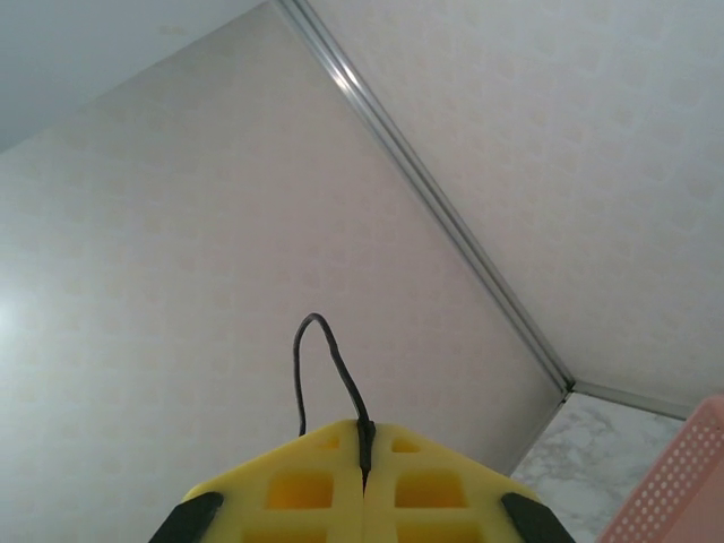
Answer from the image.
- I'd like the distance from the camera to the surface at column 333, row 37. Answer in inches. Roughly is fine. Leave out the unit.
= 29
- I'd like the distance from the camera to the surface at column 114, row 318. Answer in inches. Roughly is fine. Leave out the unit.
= 25
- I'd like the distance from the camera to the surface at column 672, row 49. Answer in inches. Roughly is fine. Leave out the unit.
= 15
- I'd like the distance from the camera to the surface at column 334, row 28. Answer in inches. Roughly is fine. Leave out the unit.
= 29
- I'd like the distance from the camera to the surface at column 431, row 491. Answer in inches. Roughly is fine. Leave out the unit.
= 3
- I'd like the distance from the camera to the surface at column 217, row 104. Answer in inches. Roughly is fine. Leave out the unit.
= 28
